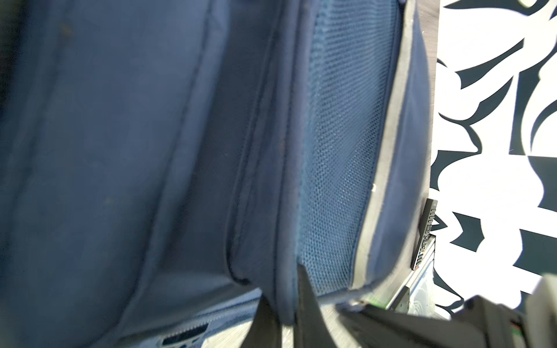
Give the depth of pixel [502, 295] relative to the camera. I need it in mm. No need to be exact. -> 521 millimeters
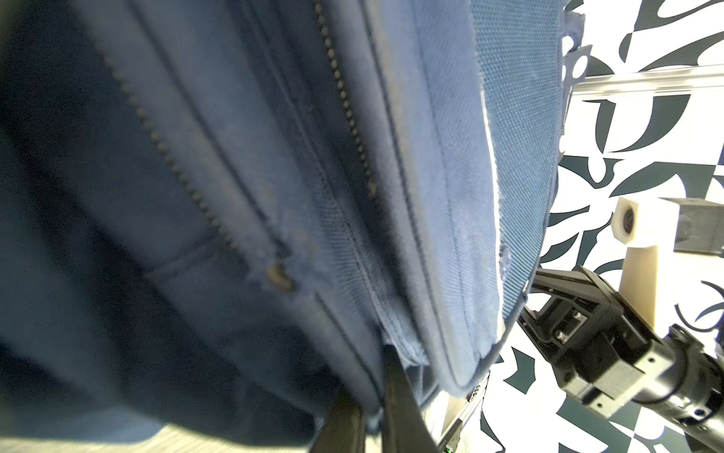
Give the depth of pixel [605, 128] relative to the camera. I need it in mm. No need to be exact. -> 602 millimeters
